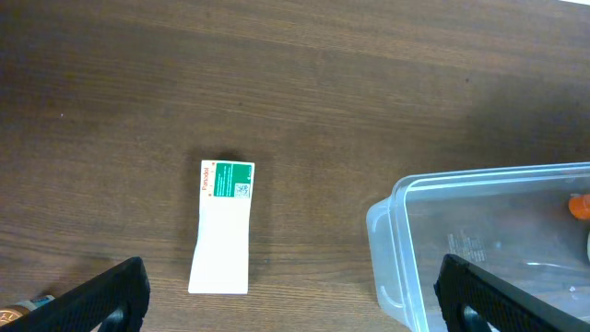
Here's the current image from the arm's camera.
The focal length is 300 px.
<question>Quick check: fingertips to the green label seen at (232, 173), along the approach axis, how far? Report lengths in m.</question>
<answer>The forward offset of the green label seen at (232, 173) from the gripper's fingertips along the gripper's axis is 0.183 m.</answer>
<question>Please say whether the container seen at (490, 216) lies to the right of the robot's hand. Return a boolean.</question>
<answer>true</answer>
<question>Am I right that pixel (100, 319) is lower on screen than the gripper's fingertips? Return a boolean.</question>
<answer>True.</answer>
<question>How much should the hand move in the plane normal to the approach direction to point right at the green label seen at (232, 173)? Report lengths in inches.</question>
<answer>To line the gripper up with the green label seen at (232, 173) in its own frame, it should move 2.3 in to the left and 2.4 in down.</answer>
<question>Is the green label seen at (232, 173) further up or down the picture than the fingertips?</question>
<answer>The green label seen at (232, 173) is further up in the picture.</answer>
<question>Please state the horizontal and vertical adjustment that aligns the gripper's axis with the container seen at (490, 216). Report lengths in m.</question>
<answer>To center the container seen at (490, 216) on the tool axis, the gripper moves 0.226 m to the right and 0.130 m down.</answer>
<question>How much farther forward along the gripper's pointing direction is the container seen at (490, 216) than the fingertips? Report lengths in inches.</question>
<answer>Counting only the direction the gripper points, the container seen at (490, 216) is ahead of the jaw tips by 8.4 in.</answer>
